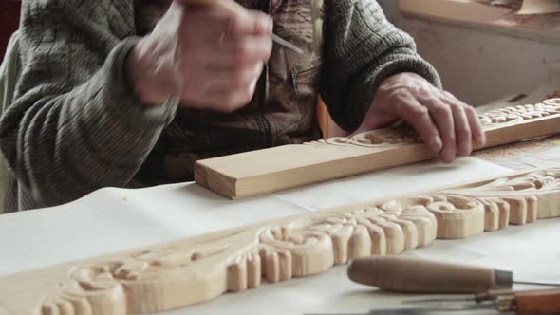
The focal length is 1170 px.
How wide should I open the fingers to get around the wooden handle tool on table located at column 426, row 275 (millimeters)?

~26 millimeters

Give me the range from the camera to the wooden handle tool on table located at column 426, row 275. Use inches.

~36.4 inches

